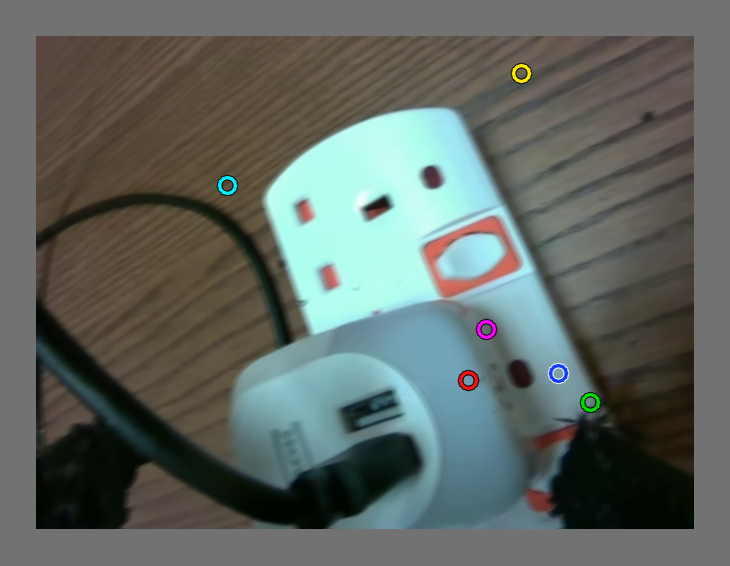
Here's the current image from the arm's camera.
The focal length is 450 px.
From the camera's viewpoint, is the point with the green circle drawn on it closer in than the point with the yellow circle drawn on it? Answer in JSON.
{"result": true}
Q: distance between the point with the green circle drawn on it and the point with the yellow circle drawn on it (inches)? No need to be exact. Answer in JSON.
{"result_in": 4}
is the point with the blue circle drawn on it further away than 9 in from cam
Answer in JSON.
{"result": false}
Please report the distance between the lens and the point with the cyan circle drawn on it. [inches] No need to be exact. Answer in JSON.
{"result_in": 7}
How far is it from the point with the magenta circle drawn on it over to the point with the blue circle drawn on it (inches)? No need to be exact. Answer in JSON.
{"result_in": 1}
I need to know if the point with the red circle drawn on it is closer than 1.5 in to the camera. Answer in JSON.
{"result": false}
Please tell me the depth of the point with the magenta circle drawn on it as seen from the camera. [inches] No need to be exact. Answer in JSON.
{"result_in": 4}
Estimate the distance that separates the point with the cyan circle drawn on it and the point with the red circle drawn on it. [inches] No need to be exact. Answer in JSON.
{"result_in": 6}
